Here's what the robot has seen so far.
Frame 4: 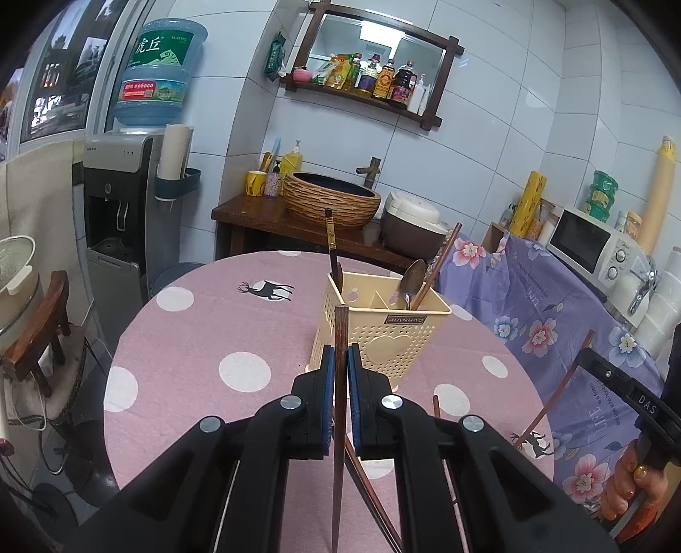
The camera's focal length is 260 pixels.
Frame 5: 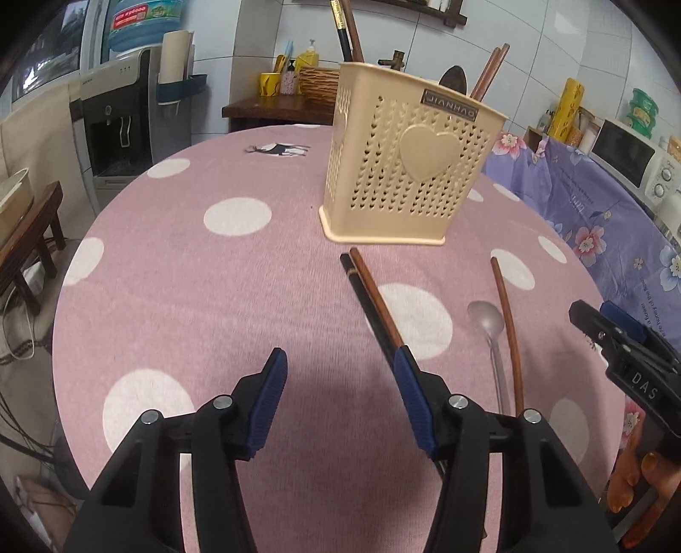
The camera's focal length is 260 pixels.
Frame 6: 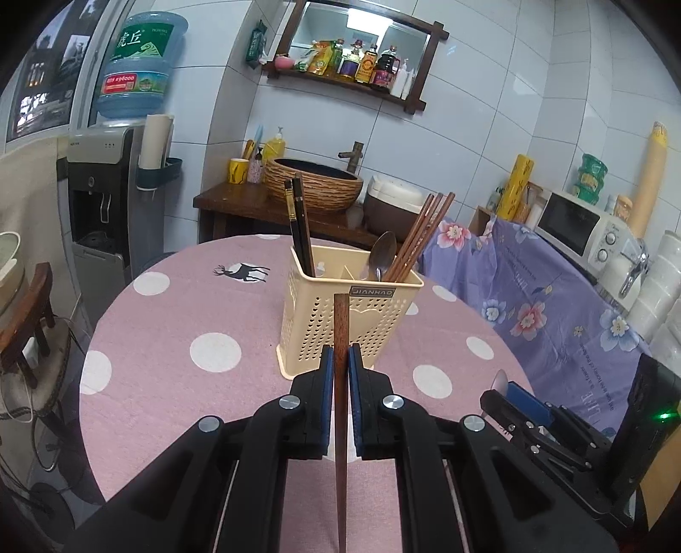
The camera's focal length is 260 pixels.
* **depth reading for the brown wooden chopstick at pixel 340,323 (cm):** 12.0
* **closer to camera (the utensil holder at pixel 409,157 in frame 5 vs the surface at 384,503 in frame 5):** surface at 384,503 in frame 5
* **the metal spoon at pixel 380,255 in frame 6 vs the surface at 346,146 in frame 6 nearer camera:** metal spoon at pixel 380,255 in frame 6
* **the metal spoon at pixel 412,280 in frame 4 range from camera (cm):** 32.5
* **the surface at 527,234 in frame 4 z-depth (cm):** 107.2
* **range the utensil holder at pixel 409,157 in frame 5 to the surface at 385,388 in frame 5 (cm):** 16.7
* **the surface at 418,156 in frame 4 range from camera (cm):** 113.1
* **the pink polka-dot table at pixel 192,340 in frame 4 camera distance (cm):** 32.9
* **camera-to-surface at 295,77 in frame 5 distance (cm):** 79.1
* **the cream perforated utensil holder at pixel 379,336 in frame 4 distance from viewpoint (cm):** 27.3
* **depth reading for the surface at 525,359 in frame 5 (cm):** 18.2
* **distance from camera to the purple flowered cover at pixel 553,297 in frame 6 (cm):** 68.6
